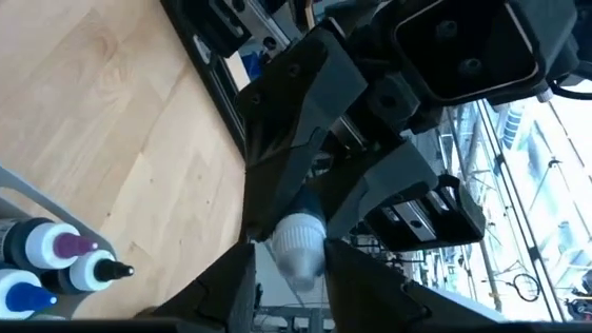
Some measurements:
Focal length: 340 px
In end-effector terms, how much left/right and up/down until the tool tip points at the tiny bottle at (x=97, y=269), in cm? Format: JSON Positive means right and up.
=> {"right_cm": -11.4, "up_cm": -6.9}
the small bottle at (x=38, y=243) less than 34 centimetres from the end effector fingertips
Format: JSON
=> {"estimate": true}
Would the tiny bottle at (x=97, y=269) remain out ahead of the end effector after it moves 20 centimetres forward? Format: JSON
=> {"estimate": false}
